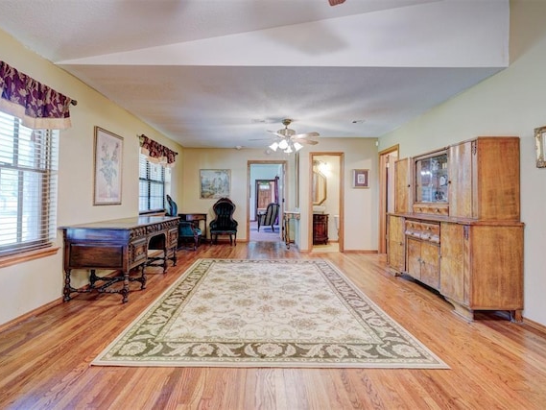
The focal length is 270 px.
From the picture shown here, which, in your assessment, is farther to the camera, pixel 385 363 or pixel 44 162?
pixel 44 162

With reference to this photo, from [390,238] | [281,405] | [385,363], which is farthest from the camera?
[390,238]

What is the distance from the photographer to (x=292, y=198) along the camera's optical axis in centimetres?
689

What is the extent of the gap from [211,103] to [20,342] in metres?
3.09

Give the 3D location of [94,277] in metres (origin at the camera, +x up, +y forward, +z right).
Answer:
(-0.87, 3.16, -2.14)

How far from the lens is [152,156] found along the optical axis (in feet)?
15.5

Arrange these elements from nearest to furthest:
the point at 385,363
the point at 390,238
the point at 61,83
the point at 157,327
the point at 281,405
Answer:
the point at 281,405 → the point at 385,363 → the point at 157,327 → the point at 61,83 → the point at 390,238

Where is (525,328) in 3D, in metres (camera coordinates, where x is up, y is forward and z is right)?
(-1.08, 2.46, 2.20)

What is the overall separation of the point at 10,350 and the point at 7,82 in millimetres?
2019

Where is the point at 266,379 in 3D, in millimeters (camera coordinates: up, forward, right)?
(-1055, 1635, -44)

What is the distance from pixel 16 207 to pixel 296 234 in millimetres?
4817

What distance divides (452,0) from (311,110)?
1856 mm

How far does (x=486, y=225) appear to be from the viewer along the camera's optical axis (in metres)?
2.59

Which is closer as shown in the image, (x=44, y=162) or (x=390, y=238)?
(x=44, y=162)

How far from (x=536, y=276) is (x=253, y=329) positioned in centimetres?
253

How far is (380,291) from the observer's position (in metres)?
3.33

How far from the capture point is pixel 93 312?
2.54 metres

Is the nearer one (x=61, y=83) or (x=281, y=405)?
(x=281, y=405)

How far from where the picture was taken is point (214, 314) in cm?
253

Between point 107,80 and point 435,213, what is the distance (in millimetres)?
4165

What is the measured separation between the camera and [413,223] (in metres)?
3.58

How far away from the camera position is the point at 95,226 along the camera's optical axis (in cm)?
284

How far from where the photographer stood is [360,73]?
2.83 metres
